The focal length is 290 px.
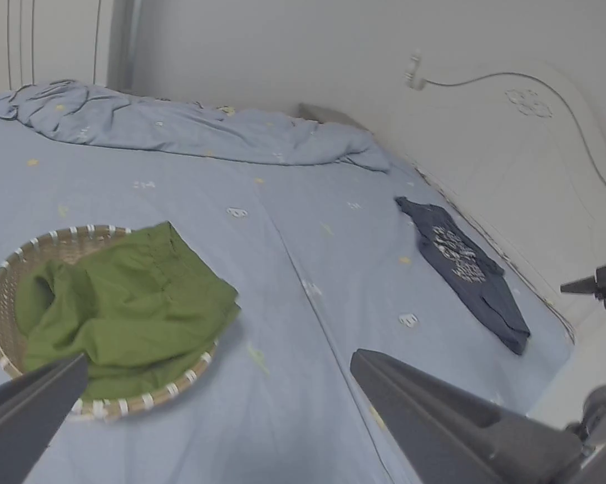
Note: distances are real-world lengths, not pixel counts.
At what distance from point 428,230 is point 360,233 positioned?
0.273 metres

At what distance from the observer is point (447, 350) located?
0.572 m

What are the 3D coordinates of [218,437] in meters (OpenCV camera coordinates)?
(-0.085, 0.233, 0.294)

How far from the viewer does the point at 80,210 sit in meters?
0.445

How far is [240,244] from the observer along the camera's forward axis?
1.852 ft

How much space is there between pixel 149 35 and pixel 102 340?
1.722 metres

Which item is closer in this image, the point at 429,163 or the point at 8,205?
the point at 8,205

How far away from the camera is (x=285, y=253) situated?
601 millimetres

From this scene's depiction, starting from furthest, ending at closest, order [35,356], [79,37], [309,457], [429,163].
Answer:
[429,163] → [79,37] → [309,457] → [35,356]

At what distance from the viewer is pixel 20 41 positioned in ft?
1.997

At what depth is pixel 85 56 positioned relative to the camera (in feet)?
2.631

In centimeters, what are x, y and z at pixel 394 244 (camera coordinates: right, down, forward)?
(25.2, 0.7, 80.9)

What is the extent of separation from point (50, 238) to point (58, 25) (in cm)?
110.5

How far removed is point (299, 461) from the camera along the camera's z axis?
31.1 centimetres

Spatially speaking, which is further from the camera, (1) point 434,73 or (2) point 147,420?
(1) point 434,73

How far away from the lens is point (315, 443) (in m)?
0.337

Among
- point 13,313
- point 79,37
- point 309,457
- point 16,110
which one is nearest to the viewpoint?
point 13,313

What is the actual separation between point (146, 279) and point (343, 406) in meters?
0.329

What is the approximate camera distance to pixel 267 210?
0.697 m

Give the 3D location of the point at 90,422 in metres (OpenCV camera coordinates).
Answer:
(-0.219, 0.211, 0.232)

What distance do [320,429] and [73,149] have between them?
836mm

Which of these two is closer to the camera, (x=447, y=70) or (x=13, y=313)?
(x=13, y=313)

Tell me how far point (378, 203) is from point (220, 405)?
82.3cm
